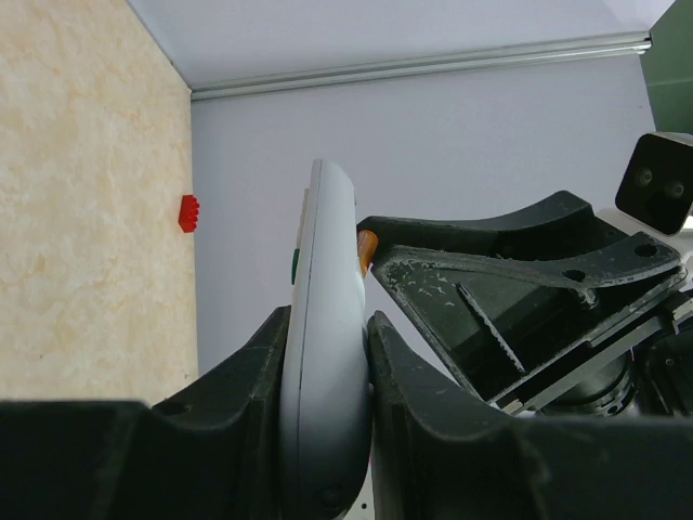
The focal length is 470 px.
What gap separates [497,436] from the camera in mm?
41

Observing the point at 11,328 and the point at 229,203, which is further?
the point at 229,203

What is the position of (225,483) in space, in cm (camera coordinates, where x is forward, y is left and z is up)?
(5.5, 1.4, -2.7)

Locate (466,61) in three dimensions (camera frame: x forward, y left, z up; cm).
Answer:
(97.4, -24.6, 41.1)

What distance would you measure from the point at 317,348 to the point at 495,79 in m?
1.015

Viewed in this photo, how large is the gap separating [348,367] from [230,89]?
999mm

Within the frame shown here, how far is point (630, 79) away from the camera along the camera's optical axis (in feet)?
3.178

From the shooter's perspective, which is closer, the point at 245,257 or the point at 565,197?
the point at 565,197

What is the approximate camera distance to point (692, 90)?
1.816 meters

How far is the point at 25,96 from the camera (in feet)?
1.471

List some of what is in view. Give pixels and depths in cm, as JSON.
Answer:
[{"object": "remote control", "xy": [327, 249], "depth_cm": 13.8}]

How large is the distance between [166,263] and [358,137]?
1.542 feet

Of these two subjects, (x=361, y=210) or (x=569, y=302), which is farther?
(x=361, y=210)

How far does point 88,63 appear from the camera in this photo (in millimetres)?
568

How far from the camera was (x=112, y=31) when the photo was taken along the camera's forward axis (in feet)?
2.081

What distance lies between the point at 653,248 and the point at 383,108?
0.847 m

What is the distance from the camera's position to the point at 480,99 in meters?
0.977

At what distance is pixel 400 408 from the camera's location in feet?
0.255
